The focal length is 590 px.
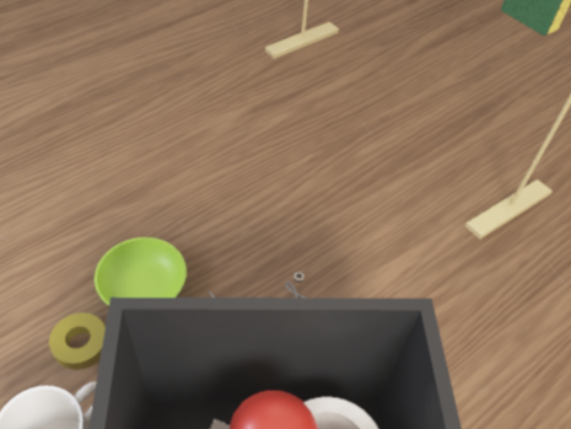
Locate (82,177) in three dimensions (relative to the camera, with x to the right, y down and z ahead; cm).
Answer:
(-32.4, -5.9, 92.1)

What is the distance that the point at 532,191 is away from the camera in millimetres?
942

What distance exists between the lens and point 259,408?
508mm

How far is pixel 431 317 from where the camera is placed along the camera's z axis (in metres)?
0.542

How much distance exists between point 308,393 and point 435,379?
0.222 m

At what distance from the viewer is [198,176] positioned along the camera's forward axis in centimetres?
93.7

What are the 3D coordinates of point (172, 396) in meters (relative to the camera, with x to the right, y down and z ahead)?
(-0.134, 0.216, 0.683)

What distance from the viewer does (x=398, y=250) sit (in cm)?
86.7

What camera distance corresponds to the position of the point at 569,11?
4.281 feet

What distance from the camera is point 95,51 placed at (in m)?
1.134

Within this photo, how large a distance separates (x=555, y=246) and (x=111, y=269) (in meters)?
0.646

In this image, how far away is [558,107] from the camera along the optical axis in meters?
1.096

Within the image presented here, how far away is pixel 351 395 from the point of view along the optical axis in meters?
0.696

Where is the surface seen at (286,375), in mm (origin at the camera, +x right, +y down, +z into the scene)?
(1, 179, 648)

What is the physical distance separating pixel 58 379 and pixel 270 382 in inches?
10.57

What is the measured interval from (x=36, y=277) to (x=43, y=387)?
0.764ft
